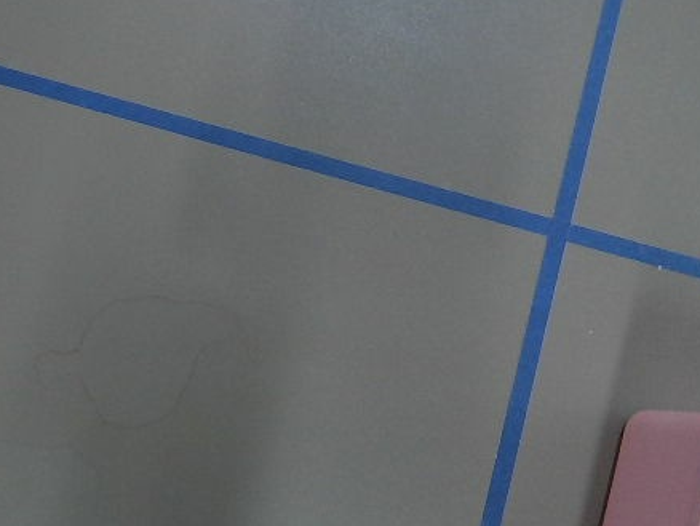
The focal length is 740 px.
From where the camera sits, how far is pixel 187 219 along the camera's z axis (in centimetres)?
39.1

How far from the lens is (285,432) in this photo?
38.7 centimetres

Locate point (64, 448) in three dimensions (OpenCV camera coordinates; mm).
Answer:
(-147, 96, 376)

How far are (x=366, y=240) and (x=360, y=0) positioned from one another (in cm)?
13.5

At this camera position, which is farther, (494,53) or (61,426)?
(494,53)

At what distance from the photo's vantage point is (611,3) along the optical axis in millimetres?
422

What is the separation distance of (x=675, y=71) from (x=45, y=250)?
359mm

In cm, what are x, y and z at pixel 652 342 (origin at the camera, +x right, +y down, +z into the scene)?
(15.9, 4.2, 40.8)

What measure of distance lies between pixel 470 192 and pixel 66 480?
0.853ft

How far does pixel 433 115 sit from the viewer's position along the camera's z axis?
1.336ft

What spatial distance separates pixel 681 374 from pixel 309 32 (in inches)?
10.65

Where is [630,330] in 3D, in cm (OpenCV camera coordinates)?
(14.8, 3.5, 40.7)

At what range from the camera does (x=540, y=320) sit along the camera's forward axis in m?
0.404

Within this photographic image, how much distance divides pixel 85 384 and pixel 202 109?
15.9cm

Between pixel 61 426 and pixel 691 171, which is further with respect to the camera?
pixel 691 171

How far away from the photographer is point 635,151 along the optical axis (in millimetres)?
416

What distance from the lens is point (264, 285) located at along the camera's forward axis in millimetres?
392

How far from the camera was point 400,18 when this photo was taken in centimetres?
41.0

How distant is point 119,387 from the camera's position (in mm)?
381

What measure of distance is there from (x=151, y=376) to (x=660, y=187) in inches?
11.50

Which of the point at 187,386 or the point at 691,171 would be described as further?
the point at 691,171
